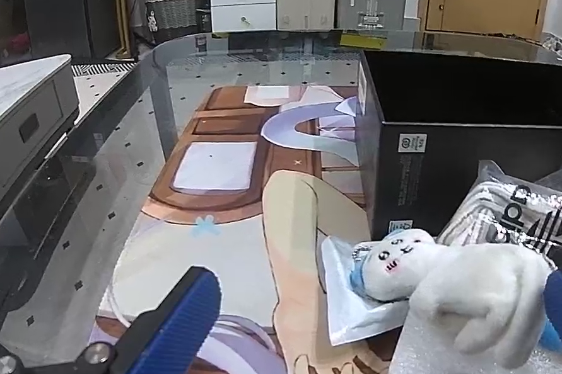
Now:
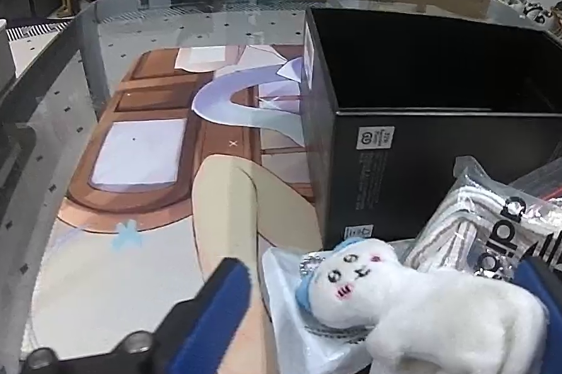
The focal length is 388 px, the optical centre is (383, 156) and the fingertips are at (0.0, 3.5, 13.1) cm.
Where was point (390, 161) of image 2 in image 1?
[425, 164]
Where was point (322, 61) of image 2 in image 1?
[372, 89]
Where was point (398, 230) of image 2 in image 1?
[434, 227]
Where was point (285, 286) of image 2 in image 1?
[339, 262]
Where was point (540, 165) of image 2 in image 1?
[553, 171]
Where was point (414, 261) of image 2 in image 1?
[445, 241]
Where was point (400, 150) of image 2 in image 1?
[434, 156]
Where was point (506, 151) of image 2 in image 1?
[523, 159]
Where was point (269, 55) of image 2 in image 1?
[327, 94]
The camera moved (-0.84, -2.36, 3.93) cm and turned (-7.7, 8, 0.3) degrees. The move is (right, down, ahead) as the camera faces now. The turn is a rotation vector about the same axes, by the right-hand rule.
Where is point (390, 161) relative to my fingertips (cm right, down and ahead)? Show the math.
Match in image 1: (425, 164)
Lens distortion: small
With the camera's turn undone = (425, 164) rotated by (7.7, -8, -0.3) degrees = (371, 112)
Parallax in y = 112 - 161 = -49 px
Pixels from centre = 112 - 156 = -44 px
Depth = (focal length * move down - pixels from centre * move ahead) / parallax = (388 * (-2.36) - (-44) * 3.93) / (-49) = (-915.68 - (-172.92)) / (-49) = -742.76 / (-49) = 15.2 cm
Right of the camera = (x - centre x) * depth / focal length = (390 - 383) * 15.2 / 388 = 0.3 cm
Down from the camera = (y - centre y) * depth / focal length = (161 - 156) * 15.2 / 388 = 0.2 cm
Offset = (right, down, depth) - fingertips = (0.3, 0.2, 15.2) - (0.0, 3.5, 13.1) = (0.3, -3.3, 2.1) cm
Between the fingers? no
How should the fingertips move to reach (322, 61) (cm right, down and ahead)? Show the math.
Match in image 1: (372, 89)
Lens distortion: too large to triangulate
Depth by eye: about 15.6 cm
Right of the camera: about -2.5 cm
Down from the camera: about -4.0 cm
Offset = (right, down, depth) - fingertips = (-2.5, -4.0, 15.6) - (0.0, 3.5, 13.1) = (-2.5, -7.5, 2.5) cm
Between the fingers? no
